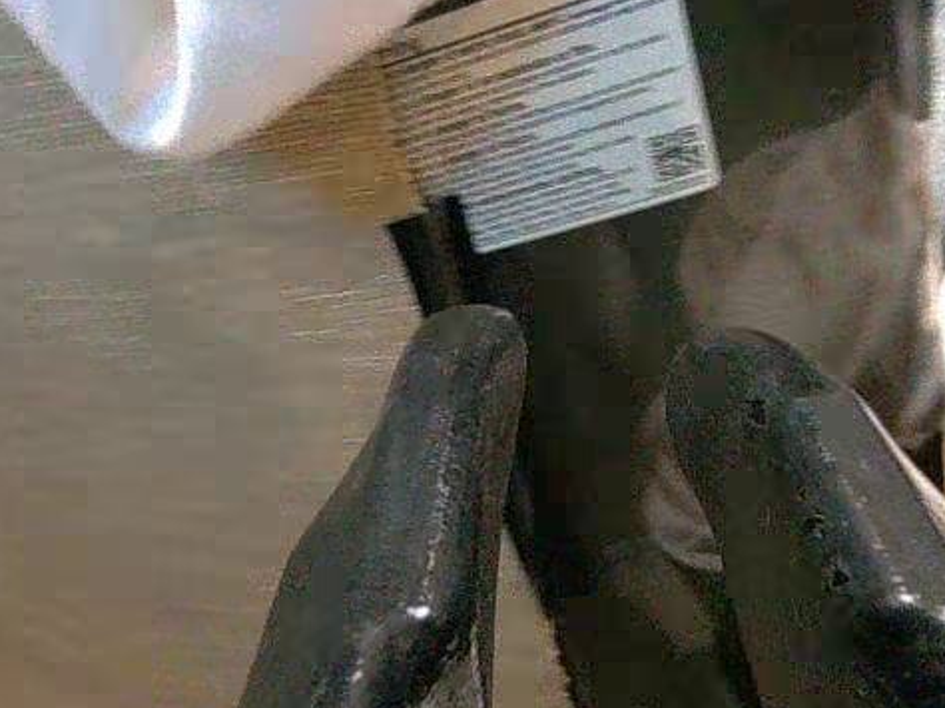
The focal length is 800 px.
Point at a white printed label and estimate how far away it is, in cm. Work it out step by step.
Position in the image: (555, 94)
Edge pixels: (405, 146), (696, 62)
Span in pixels = √((696 − 405)² + (146 − 62)²) = 303 px
True span ≈ 5.8 cm
Depth = focal length × true span ÷ span in pixels = 800 × 5.8 ÷ 303 = 15.3 cm
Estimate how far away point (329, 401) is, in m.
0.19
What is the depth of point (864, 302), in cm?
18.7
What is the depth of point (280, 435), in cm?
19.4
